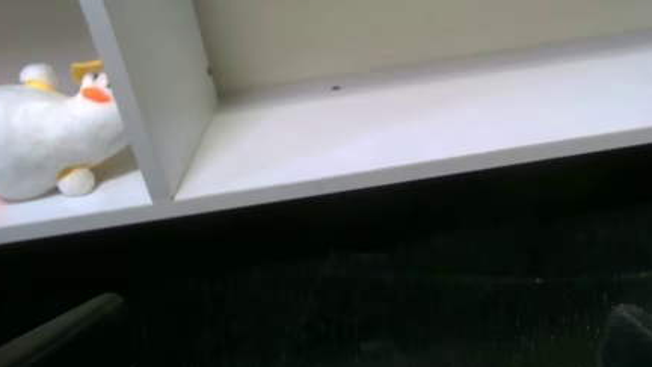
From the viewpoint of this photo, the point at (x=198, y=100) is 0.411 m away.
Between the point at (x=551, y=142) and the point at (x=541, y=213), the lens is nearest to the point at (x=551, y=142).
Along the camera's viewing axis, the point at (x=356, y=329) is 0.317 m out.
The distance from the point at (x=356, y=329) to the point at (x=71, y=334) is 0.250 m.
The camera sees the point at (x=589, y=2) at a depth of 0.462 m.
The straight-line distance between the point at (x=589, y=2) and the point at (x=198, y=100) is 0.386 m.
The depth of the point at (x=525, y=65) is 0.436 m.
